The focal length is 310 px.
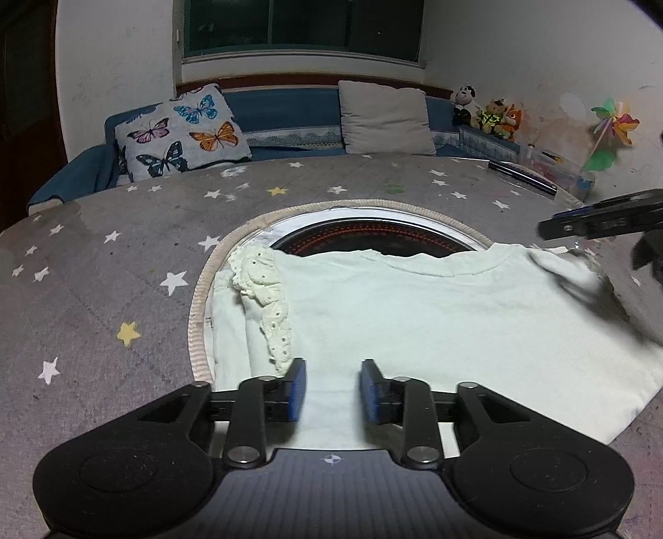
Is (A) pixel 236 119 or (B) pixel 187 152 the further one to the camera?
(A) pixel 236 119

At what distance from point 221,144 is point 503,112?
1780 mm

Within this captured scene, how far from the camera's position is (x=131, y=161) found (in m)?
1.104

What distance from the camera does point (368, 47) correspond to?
208.2 cm

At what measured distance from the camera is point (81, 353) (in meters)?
0.161

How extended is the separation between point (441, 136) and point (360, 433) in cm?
219.9

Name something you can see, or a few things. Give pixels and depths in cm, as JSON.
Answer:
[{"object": "star-patterned table", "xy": [104, 265], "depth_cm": 23.6}]

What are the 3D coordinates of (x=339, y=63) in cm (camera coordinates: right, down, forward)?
(3.9, -185.2, 201.0)

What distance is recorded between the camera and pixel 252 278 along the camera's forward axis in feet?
0.665

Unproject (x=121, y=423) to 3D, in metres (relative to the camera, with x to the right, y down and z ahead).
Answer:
(-0.055, 0.035, 0.060)

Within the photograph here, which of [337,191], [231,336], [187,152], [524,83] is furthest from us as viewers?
[524,83]

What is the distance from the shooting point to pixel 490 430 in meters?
0.063

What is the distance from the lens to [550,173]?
1.226 meters

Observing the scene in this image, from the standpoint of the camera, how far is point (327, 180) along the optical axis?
1.315ft

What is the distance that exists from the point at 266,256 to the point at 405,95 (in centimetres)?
189.0

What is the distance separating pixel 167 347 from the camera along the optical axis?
17.7 cm

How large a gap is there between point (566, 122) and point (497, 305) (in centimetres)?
185.1

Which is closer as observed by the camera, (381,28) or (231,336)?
(231,336)
